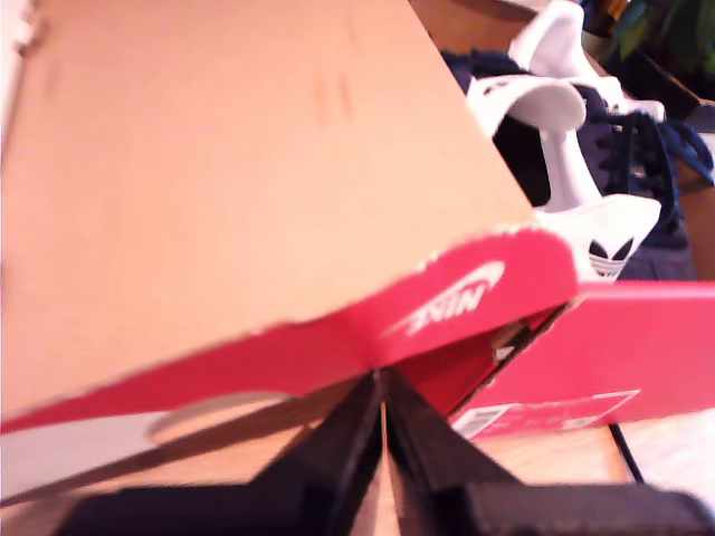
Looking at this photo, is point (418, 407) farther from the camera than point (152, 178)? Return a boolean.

False

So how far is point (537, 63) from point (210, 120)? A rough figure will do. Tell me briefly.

Approximately 26cm.

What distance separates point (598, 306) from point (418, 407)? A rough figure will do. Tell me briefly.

It comes to 7cm.

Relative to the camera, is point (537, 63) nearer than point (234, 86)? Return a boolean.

False

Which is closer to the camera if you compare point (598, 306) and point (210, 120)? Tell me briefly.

Point (598, 306), I think.

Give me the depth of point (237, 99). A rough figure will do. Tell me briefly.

Close to 22cm.

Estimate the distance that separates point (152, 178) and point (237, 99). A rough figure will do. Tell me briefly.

Just about 5cm.

